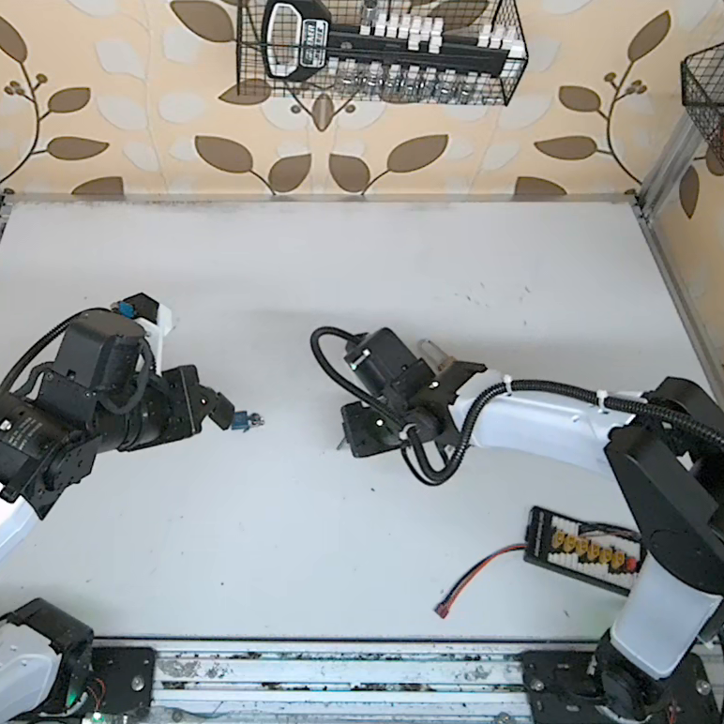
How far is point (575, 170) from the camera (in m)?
1.21
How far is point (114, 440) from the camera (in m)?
0.59
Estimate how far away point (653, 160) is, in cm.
119.4
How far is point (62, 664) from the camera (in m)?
0.64
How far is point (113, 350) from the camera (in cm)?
55.8
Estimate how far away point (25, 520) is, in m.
0.49
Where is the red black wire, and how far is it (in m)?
(464, 580), 0.823 m
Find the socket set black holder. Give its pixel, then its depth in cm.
(403, 47), 84.0 cm
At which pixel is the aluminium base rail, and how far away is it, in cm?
(456, 714), 74.1 cm
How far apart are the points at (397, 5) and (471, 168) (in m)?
0.37
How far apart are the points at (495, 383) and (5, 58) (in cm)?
85.8
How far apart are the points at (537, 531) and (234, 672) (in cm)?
39.6
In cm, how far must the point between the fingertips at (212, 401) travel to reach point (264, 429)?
22.7
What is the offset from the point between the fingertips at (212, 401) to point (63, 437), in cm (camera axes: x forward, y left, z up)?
-24.0, 8.7, 2.0
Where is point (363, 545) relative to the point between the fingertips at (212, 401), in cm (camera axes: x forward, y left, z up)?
10.4, -17.6, -19.7
